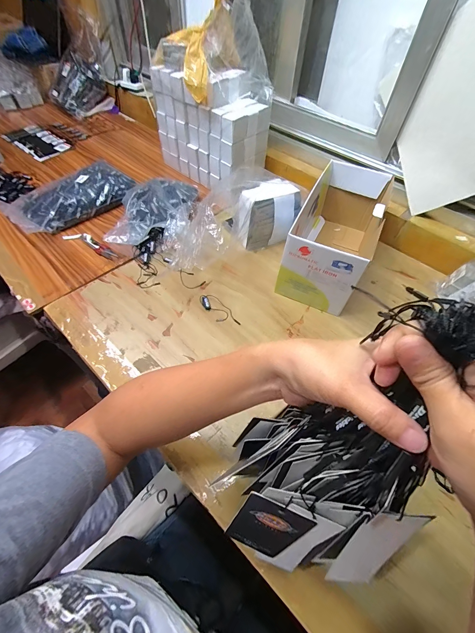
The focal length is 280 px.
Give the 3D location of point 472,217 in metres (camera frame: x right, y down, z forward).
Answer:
(0.475, -0.200, 0.567)

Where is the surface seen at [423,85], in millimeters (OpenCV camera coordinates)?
(330, -411, 499)

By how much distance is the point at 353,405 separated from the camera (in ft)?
0.530

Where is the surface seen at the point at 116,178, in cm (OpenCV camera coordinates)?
(-28.8, -32.7, 66.6)

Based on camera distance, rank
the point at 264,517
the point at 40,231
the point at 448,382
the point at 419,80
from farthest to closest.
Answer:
the point at 40,231
the point at 419,80
the point at 264,517
the point at 448,382

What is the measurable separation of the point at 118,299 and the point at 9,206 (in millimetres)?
446

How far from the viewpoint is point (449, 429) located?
124mm

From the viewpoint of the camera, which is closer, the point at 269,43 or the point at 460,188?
the point at 460,188

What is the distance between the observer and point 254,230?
1.831 ft

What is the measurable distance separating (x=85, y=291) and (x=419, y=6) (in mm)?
748

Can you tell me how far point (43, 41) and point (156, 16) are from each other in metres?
0.438

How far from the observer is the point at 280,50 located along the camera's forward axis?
25.82 inches

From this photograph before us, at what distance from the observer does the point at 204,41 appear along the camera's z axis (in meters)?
0.531

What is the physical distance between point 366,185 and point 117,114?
0.954m

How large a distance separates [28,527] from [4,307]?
0.889 metres

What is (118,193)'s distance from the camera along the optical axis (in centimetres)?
66.9

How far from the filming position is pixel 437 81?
0.483 meters

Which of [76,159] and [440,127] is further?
[76,159]

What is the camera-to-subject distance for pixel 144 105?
0.968 meters

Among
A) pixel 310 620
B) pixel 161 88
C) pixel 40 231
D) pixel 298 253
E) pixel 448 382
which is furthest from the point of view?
pixel 161 88

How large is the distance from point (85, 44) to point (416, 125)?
1.061 metres

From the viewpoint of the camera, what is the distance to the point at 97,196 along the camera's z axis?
643 millimetres
